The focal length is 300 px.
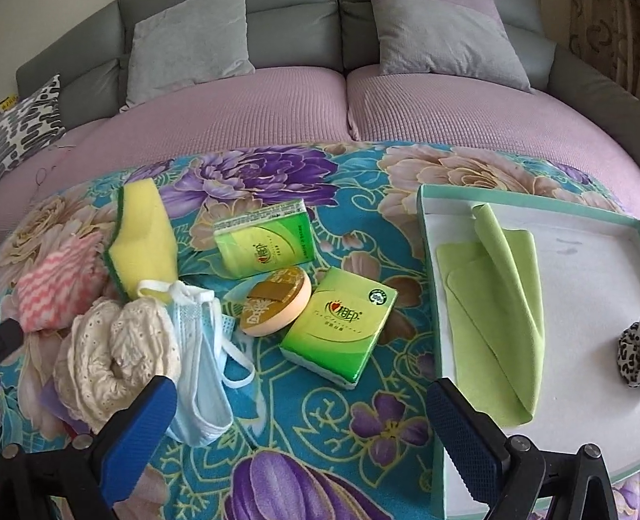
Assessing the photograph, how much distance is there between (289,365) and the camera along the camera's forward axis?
173mm

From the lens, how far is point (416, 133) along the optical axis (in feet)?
1.32

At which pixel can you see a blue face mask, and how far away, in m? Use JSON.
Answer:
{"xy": [200, 361], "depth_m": 0.136}

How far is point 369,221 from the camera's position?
0.821 feet

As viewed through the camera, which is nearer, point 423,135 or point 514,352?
point 514,352

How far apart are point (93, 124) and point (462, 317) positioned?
1200 mm

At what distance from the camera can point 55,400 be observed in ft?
0.42

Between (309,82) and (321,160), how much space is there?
388mm

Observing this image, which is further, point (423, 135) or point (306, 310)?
point (423, 135)

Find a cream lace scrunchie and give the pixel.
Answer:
[113, 356]

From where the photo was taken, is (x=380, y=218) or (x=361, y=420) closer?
(x=361, y=420)

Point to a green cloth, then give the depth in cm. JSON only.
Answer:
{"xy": [498, 307], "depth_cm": 17.7}

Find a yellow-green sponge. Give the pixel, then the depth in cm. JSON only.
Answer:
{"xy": [144, 239], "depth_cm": 15.0}

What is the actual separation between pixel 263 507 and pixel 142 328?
0.376 ft

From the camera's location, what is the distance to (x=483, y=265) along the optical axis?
20.2cm

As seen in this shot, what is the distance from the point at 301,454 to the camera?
138mm

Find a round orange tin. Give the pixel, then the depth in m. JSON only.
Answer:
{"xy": [276, 300], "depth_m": 0.168}

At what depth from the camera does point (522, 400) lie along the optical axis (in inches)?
5.25

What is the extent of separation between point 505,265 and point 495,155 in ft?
0.75

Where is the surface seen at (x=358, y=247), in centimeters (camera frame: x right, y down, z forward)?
(3.0, -1.0, 23.1)

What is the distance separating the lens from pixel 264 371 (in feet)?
0.56

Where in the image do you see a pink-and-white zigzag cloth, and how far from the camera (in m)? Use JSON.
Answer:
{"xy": [54, 288], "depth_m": 0.197}

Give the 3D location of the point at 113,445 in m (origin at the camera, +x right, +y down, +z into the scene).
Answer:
(-0.056, 0.050, 0.056)
